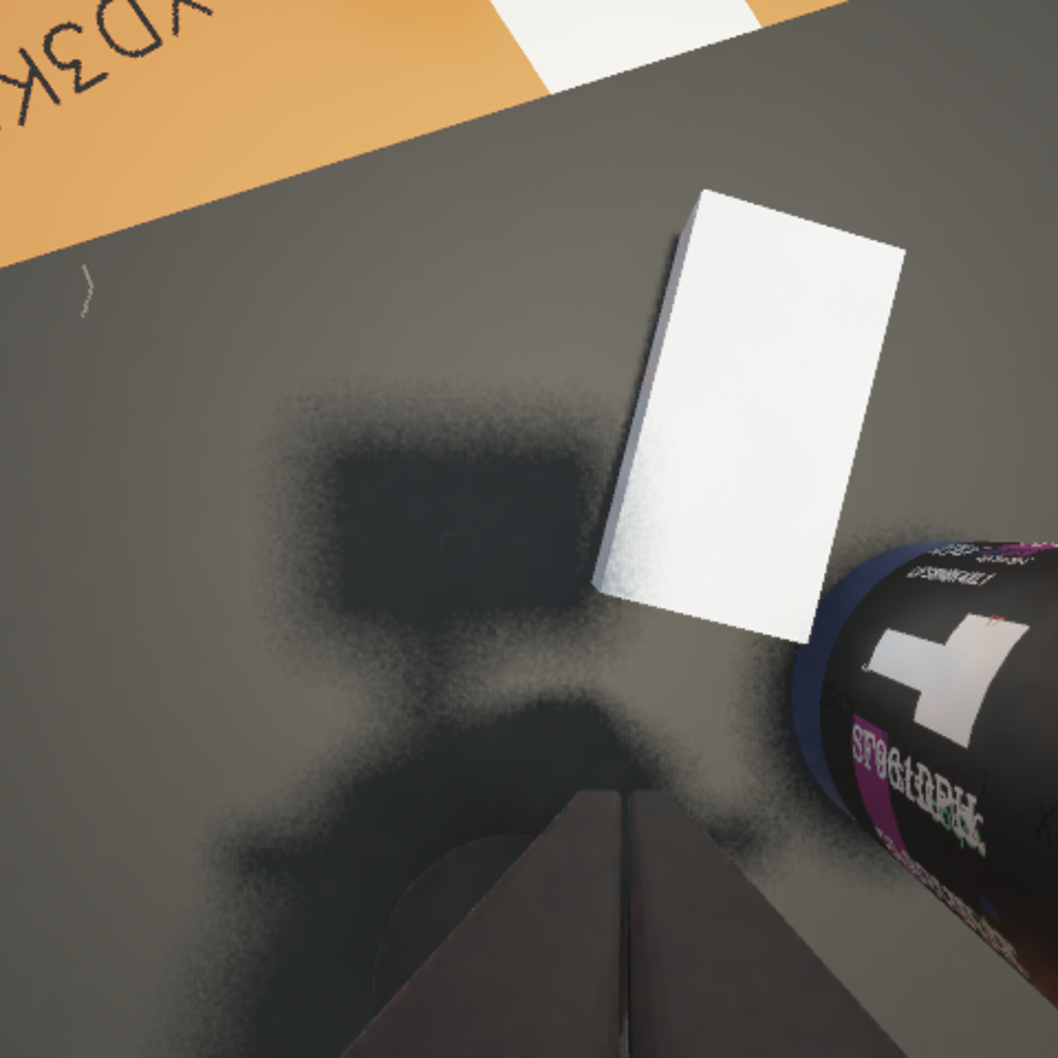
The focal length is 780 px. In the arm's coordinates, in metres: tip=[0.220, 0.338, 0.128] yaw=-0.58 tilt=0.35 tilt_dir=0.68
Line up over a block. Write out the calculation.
Block: at (748, 417)
Going straight down, the gripper lands at: (590, 713)
Offset right in the picture: about 0.025 m
Offset up in the picture: about 0.052 m
Picture right, in the arm's axes = (cos(yaw), sin(yaw)) = (cos(-0.58), sin(-0.58)) = (0.836, -0.548)
Picture up, in the arm's axes = (-sin(yaw), cos(yaw)) = (0.548, 0.836)
Move = offset right * picture right + offset up * picture up = 0.025 * (0.836, -0.548) + 0.052 * (0.548, 0.836) = (0.049, 0.030) m
Target = tip + move = (0.220, 0.338) + (0.049, 0.030) = (0.269, 0.368) m
Length of the move = sqrt(0.049^2 + 0.030^2) = 0.057 m
Lined up already (within 0.02 m)? 0.057 >= 0.02, so no
